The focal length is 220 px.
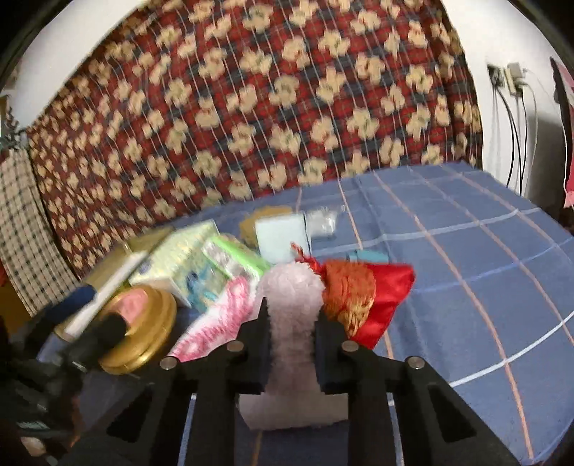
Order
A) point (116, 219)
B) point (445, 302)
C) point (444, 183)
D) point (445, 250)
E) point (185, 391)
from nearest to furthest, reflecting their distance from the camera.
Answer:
point (185, 391), point (445, 302), point (445, 250), point (444, 183), point (116, 219)

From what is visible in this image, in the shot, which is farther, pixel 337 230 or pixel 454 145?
pixel 454 145

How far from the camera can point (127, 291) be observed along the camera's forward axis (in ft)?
0.669

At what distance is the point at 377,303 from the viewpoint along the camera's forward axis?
12.5 cm

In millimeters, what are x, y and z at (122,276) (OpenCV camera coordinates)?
(-350, 62, 362)

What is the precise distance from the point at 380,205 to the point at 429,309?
0.712 feet

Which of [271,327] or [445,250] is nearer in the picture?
[271,327]

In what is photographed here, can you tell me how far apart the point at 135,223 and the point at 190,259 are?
55.0 cm

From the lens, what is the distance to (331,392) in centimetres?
6.5

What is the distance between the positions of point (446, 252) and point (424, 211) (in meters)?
0.102

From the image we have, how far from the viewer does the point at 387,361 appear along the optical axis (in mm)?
71

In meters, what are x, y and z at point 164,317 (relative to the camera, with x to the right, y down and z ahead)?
(-0.117, 0.066, 0.176)

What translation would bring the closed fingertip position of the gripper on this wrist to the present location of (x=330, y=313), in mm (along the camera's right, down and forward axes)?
(25, 6, 6)

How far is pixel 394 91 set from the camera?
1.200 feet

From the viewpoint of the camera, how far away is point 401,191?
0.354 meters

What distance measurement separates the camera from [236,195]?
0.551 meters

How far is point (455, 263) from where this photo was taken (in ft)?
0.587

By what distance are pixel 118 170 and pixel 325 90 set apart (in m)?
0.615

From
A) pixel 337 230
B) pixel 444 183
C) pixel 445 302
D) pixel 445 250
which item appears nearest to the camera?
pixel 445 302

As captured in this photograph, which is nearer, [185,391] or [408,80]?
[185,391]

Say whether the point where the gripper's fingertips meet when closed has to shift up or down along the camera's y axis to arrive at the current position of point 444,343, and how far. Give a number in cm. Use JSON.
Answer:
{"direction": "down", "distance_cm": 3.4}

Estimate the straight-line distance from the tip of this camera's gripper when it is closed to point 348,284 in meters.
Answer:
0.042

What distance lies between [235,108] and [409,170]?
0.424 m

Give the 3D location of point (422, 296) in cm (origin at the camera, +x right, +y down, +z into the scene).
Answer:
(11.5, 4.3, 16.4)

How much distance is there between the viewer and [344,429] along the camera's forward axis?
95 millimetres

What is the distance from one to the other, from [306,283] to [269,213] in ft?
0.727

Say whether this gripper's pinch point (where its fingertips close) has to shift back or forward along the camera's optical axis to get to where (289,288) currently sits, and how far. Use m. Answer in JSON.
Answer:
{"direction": "back", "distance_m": 0.024}
